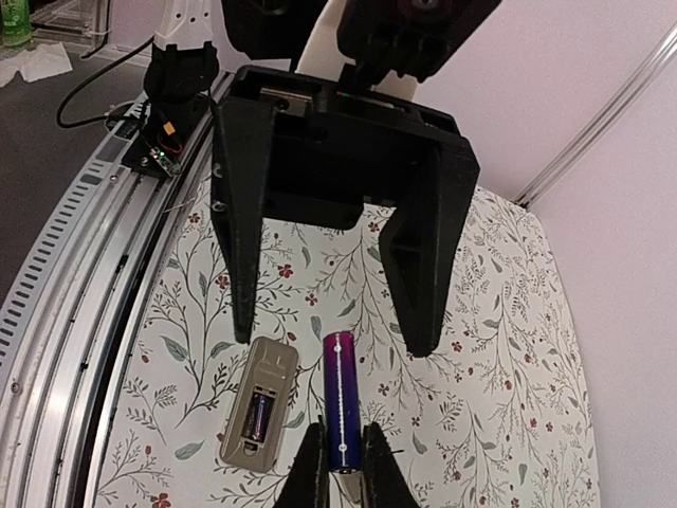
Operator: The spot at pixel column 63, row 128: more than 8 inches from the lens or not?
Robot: yes
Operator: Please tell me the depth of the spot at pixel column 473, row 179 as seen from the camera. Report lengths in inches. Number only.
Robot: 5.3
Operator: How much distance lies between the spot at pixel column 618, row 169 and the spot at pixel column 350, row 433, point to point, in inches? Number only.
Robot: 30.9
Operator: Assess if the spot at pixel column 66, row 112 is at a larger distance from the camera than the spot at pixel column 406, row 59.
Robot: yes
